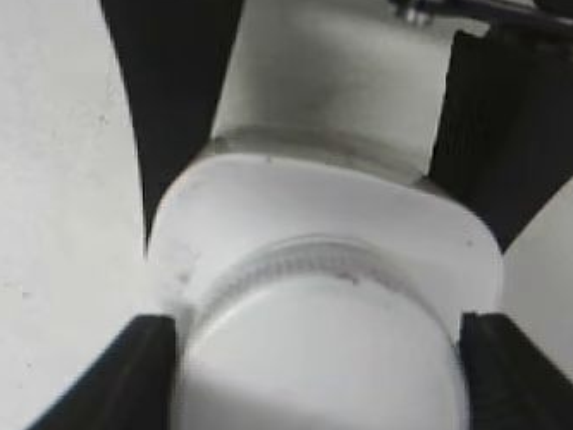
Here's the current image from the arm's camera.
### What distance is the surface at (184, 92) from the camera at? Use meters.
0.138 m.

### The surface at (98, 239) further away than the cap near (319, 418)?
Yes.

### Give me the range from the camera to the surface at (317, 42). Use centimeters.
23.4 cm.

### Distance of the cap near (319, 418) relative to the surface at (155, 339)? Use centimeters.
2.5 cm.

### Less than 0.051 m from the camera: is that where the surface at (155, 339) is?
No.

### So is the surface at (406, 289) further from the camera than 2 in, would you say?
Yes.

